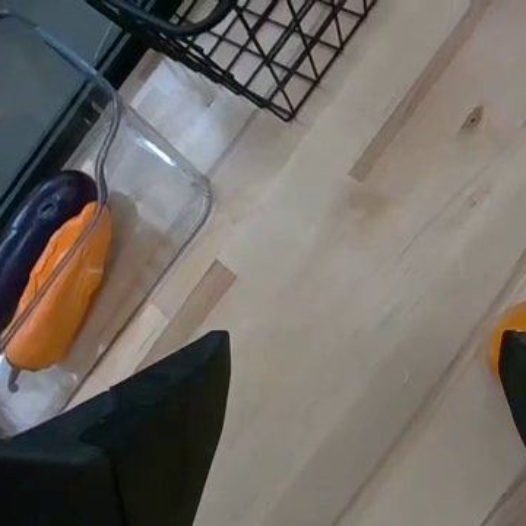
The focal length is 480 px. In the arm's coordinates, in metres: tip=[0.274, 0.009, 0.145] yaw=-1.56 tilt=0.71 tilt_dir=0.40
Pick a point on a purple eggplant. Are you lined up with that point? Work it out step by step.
Purple eggplant: at (54, 202)
Going straight down, the gripper lands at: (435, 385)
Offset right in the picture ≈ -0.254 m
Offset up in the picture ≈ 0.128 m
Picture right, in the arm's axes = (cos(yaw), sin(yaw)) = (cos(-1.56), sin(-1.56)) = (0.011, -1.000)
Picture up, in the arm's axes = (-sin(yaw), cos(yaw)) = (1.000, 0.011)
Move = offset right × picture right + offset up × picture up = -0.254 × (0.011, -1.000) + 0.128 × (1.000, 0.011) = (0.125, 0.255) m
Goal = tip + move = (0.274, 0.009) + (0.125, 0.255) = (0.399, 0.264) m
Length of the move = √(0.125² + 0.255²) = 0.284 m
Lined up (within 0.02 m)? 0.284 ≥ 0.02, so no
